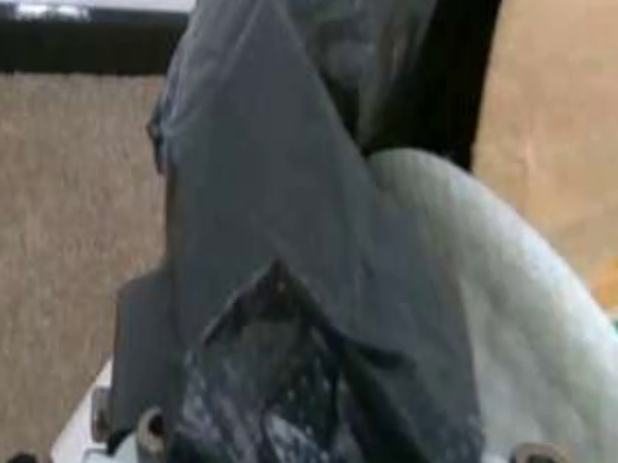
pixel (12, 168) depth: 48cm
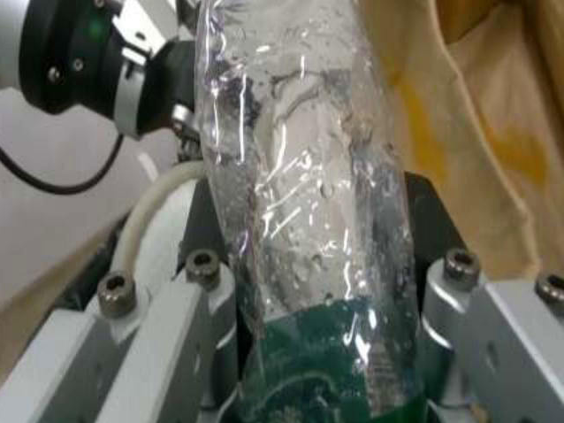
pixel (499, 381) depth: 7cm
